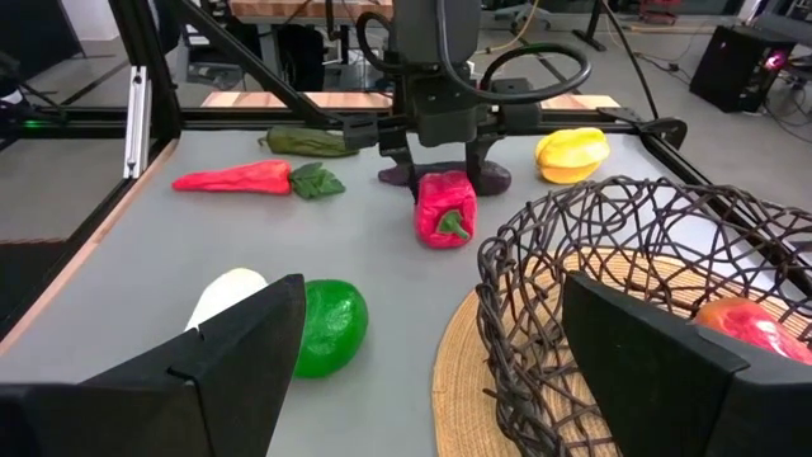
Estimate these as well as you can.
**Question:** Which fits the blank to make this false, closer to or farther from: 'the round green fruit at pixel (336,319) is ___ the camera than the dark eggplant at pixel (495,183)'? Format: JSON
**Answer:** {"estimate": "farther from"}

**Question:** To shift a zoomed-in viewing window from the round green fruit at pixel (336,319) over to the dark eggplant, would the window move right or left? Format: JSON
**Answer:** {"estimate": "right"}

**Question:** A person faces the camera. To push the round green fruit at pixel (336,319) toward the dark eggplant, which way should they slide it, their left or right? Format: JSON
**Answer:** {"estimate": "left"}

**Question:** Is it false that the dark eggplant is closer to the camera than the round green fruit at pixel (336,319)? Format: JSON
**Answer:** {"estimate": "yes"}

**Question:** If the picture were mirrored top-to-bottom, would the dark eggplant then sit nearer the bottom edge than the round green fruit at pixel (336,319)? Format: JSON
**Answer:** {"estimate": "yes"}

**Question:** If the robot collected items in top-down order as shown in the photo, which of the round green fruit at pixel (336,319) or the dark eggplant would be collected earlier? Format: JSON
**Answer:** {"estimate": "the dark eggplant"}

